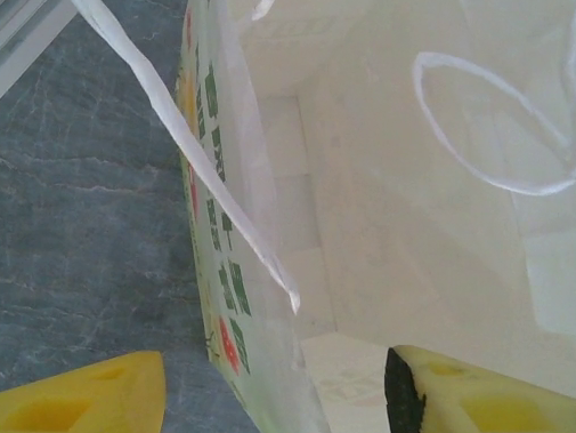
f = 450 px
How much distance separates the camera from the spot at (308, 82)? Round it.
Answer: 35 centimetres
I want to know how far the spot at (81, 161) is from the camera. Round it.
Answer: 33 centimetres
Camera-to-spot at (463, 423) range? Round it.
Answer: 6 centimetres
Is the spot at (18, 51) more in the foreground than the spot at (495, 399)?
Answer: no
